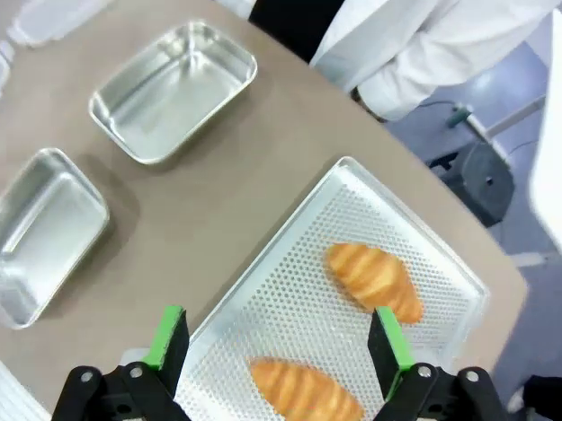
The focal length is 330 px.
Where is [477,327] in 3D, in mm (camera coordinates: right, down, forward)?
(293, 173, 401)

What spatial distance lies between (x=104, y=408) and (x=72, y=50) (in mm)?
505

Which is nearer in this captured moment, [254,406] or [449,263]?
[254,406]

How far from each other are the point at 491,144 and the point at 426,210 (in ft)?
5.420

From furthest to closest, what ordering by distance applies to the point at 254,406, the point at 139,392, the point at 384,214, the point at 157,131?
the point at 384,214 > the point at 157,131 > the point at 254,406 > the point at 139,392

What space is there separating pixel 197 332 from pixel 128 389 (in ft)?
0.871

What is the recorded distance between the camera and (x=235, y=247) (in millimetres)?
368

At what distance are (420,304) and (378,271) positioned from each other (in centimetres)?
8.1

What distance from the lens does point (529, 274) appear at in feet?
5.030

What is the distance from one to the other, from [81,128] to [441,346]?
1.863 feet

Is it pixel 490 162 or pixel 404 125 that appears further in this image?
pixel 404 125

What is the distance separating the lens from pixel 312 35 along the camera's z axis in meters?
0.462

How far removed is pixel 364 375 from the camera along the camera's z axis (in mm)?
360

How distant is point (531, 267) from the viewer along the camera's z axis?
1548 millimetres

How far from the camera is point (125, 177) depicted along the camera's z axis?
36.0 centimetres

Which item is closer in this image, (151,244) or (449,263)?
(151,244)

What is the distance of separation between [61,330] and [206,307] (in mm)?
187

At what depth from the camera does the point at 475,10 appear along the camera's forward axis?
0.280 m

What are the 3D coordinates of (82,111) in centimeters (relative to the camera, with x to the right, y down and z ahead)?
(-26.6, -13.4, 36.5)

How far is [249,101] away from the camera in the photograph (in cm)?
41.0

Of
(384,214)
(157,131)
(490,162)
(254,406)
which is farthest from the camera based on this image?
(490,162)

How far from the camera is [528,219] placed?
5.189 feet

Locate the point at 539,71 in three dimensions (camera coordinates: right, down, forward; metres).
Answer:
(2.330, -1.281, 2.061)
